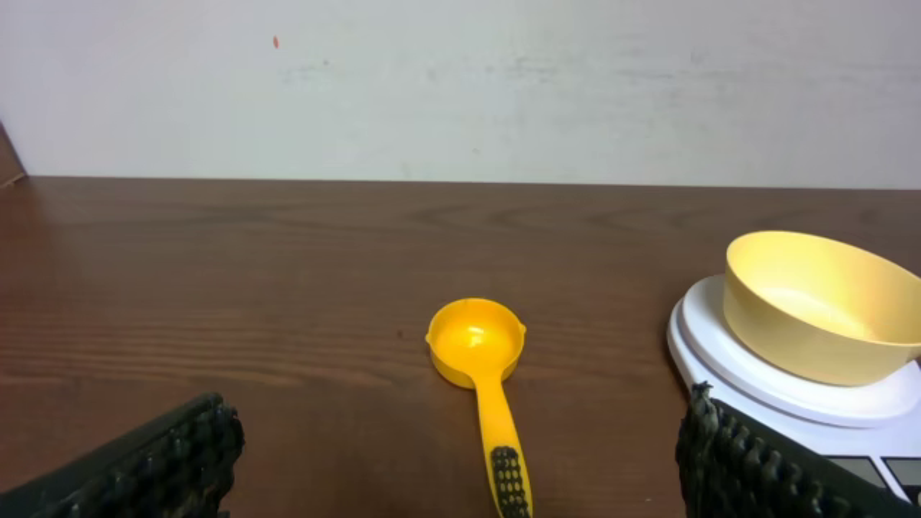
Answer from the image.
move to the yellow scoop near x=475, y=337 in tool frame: 0.9 centimeters right, then 13.4 centimeters down, then 21.8 centimeters forward.
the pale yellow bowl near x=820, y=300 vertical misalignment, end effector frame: 9.8 centimeters down.
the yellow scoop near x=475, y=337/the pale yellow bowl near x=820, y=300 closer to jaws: The yellow scoop.
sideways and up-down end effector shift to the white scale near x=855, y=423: 22.1 centimeters right, then 12.5 centimeters down.
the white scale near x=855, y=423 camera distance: 26.0 centimeters.
